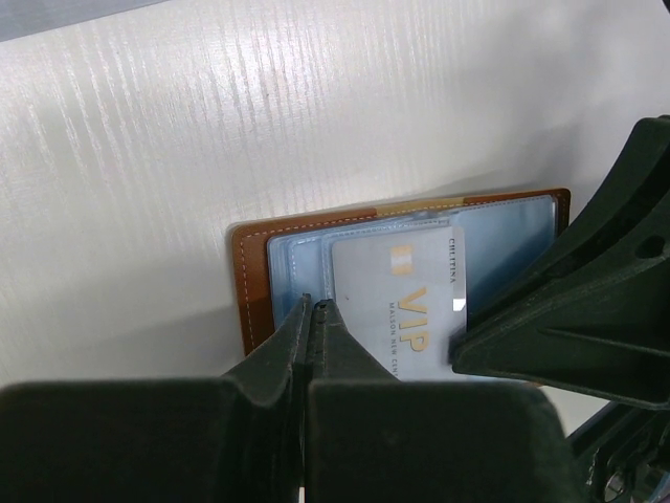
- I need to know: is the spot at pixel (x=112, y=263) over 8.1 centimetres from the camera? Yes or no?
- yes
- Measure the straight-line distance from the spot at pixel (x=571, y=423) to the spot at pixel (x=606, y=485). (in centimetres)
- It's about 10.0 centimetres.
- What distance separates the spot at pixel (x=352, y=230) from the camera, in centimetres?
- 15.3 centimetres or so.
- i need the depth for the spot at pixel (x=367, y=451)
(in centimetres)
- Maybe 3.0 centimetres.
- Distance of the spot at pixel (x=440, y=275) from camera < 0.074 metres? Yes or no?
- no
